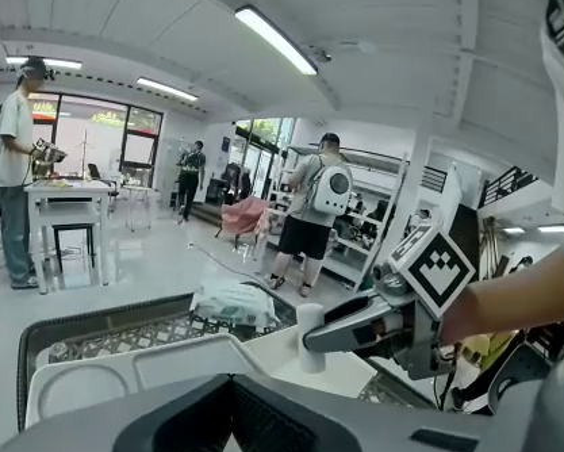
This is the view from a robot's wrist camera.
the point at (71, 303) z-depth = 86 cm.
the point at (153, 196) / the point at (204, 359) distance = 545 cm.
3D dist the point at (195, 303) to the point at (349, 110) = 393 cm.
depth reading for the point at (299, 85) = 321 cm.
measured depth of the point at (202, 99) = 424 cm.
